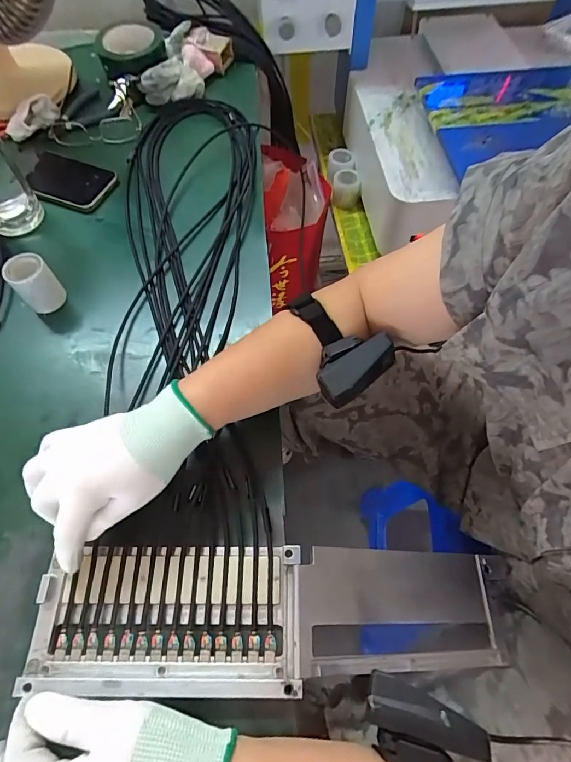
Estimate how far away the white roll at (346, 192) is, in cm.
78.5
